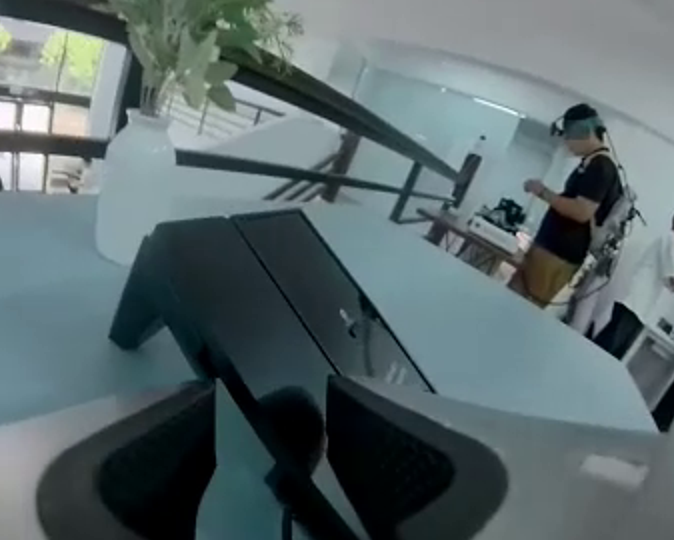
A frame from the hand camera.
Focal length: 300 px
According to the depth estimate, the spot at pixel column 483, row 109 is 411 centimeters from the camera.
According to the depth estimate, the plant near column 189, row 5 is 16 centimeters from the camera.
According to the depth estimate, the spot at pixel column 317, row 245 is 18 centimeters from the camera.
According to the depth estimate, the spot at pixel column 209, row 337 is 10 centimeters from the camera.
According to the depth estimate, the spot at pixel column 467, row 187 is 274 centimeters from the camera.
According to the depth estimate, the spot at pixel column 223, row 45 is 20 centimeters from the camera.
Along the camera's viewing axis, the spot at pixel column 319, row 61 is 361 centimeters out.
